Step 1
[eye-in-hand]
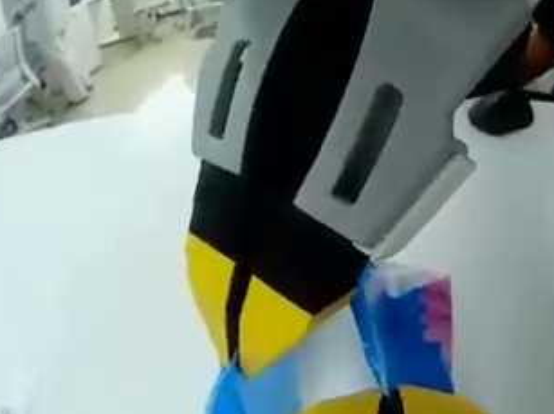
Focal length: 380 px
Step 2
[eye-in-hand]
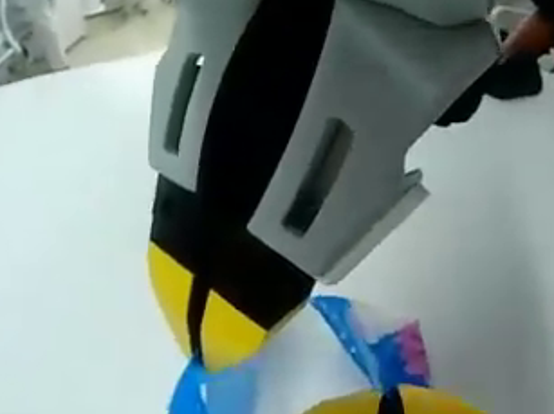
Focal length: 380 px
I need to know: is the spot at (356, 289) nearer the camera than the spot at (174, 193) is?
No.
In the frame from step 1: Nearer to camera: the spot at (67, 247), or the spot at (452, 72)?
Pretty sure it's the spot at (452, 72).
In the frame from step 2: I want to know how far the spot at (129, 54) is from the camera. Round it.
It's roughly 2.77 meters from the lens.
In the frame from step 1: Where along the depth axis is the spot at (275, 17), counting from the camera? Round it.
The spot at (275, 17) sits about 0.08 meters away.
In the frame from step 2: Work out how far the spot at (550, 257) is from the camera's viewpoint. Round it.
The spot at (550, 257) sits about 0.19 meters away.
